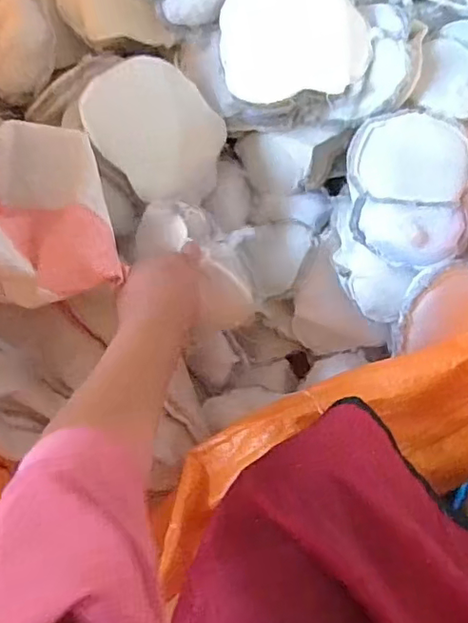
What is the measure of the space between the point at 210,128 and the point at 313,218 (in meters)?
0.168

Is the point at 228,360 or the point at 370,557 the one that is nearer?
the point at 370,557

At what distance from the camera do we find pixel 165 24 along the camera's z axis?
2.286 feet

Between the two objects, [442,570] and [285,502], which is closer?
[442,570]

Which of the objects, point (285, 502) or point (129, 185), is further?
point (129, 185)

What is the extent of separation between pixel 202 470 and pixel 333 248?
0.307 m

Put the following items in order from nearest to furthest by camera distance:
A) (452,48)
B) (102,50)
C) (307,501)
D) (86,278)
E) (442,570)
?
(442,570) → (307,501) → (86,278) → (452,48) → (102,50)

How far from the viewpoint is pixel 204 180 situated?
2.348 ft

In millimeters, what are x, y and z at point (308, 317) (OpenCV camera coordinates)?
(98, 7, 722)

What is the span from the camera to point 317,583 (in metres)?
0.390

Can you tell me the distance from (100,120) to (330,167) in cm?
28.6

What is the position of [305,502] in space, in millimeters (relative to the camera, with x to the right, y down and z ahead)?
(54, 143, 414)

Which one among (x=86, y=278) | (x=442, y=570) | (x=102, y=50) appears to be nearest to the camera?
(x=442, y=570)

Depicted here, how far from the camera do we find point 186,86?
68.3 cm

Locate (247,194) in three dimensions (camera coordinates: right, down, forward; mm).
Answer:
(20, -160, 770)

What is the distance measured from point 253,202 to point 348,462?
17.35 inches

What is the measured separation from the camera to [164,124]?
67.7 centimetres

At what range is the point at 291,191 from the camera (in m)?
0.720

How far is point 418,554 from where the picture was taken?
1.252ft

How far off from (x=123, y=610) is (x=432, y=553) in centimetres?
22.6

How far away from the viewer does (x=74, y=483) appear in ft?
1.047

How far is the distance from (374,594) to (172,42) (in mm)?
645

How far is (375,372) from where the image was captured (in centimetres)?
57.3
